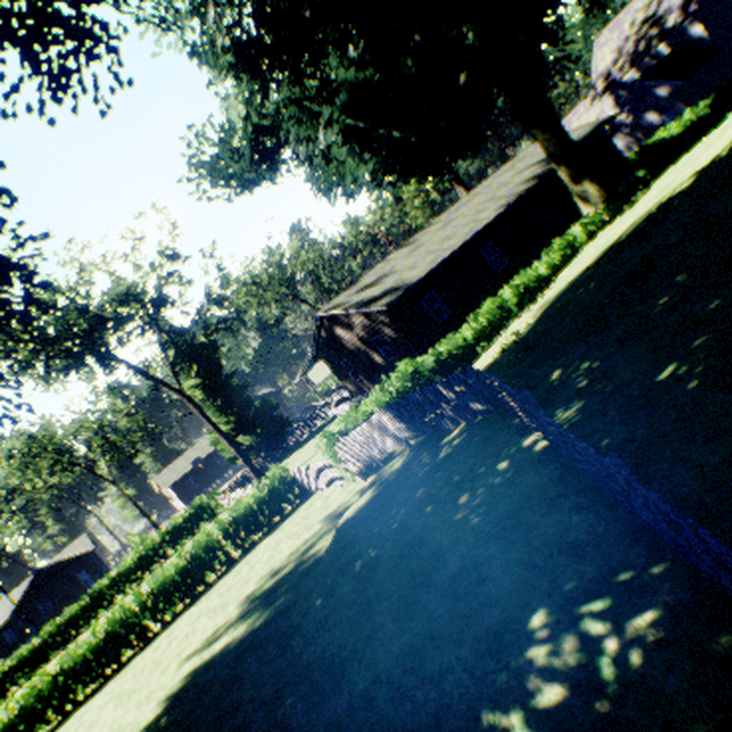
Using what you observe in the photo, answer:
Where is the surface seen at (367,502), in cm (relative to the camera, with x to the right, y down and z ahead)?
(4, 388, 1766)

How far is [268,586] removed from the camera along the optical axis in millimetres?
19206

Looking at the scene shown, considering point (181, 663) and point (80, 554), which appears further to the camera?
point (80, 554)

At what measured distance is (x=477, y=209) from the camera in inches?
1534

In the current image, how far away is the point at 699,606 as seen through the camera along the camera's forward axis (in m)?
6.01

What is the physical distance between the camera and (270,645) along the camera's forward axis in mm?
14238

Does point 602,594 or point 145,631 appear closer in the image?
point 602,594

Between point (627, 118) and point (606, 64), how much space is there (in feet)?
32.2

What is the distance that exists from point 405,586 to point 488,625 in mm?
2935

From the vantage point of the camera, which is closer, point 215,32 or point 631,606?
point 631,606

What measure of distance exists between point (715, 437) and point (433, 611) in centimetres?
444

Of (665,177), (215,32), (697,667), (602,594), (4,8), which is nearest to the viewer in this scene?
(697,667)

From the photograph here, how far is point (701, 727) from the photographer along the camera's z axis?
16.9ft

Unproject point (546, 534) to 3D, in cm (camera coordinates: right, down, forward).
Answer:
(245, 232, 873)

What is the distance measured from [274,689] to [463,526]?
5.17m

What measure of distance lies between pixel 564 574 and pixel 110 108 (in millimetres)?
13824

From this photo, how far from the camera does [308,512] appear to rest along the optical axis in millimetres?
25150

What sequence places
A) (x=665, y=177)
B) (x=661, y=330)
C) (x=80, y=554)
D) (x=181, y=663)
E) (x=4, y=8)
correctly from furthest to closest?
(x=80, y=554) > (x=665, y=177) > (x=181, y=663) > (x=4, y=8) > (x=661, y=330)

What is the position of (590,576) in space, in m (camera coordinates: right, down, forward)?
(2.57, 2.44, 7.37)

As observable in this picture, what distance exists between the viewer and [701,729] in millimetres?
5153

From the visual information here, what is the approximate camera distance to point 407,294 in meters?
34.0

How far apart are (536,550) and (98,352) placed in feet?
115

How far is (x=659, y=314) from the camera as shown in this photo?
11.1m
